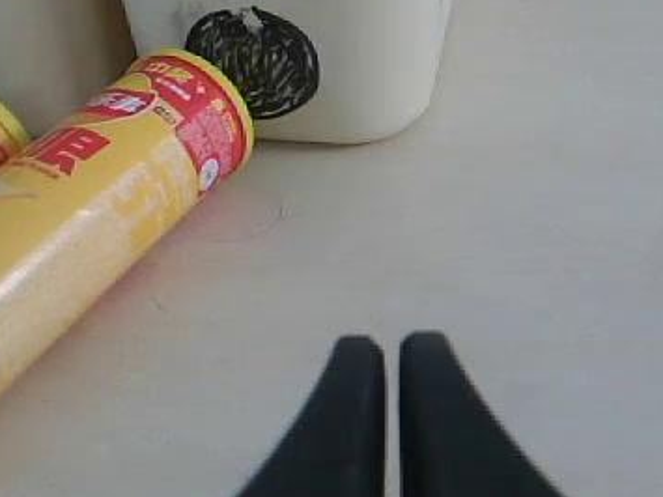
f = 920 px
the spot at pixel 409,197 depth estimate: 45.0 cm
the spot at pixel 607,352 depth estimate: 36.5 cm
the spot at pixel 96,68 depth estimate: 50.6 cm
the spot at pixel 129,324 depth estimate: 39.6 cm
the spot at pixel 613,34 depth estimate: 56.9 cm
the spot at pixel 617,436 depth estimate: 33.5 cm
